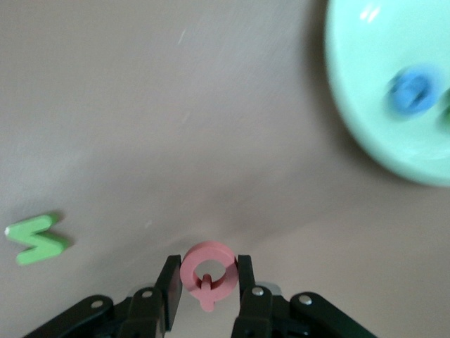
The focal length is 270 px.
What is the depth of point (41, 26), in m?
0.173
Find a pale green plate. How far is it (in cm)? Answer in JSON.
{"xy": [365, 92], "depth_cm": 19.0}
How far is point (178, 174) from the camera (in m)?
0.196
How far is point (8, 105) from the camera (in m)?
0.179
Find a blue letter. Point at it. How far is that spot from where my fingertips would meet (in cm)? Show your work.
Where the fingertips would meet: pixel (208, 269), depth ≈ 16.4 cm
Blue letter: pixel (413, 92), depth ≈ 18.9 cm
Ahead = object depth - fingertip depth = 18.9 - 16.4 = 2.5 cm
Right of the fingertips ≈ 14.2 cm
Down from the fingertips ≈ -11.4 cm
Total distance = sqrt(ahead^2 + right^2 + down^2) = sqrt(2.5^2 + 14.2^2 + (-11.4)^2) = 18.4 cm
